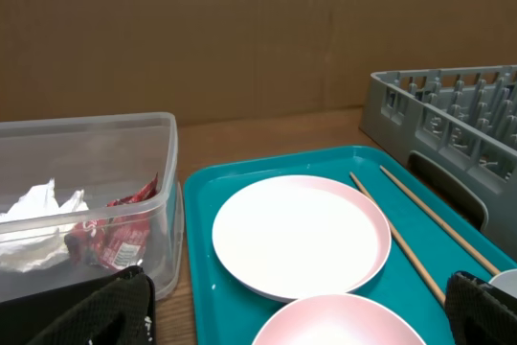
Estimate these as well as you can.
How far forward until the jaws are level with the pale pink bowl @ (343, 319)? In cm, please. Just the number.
8.7
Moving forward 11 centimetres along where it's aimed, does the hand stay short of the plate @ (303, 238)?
yes
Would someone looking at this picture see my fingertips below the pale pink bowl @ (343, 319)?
no
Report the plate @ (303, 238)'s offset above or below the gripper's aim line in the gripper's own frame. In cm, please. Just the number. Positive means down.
14.1
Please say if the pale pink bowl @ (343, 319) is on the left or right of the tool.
right
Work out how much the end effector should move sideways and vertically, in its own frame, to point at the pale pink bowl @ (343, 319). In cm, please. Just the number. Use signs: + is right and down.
(3.3, 12.4)
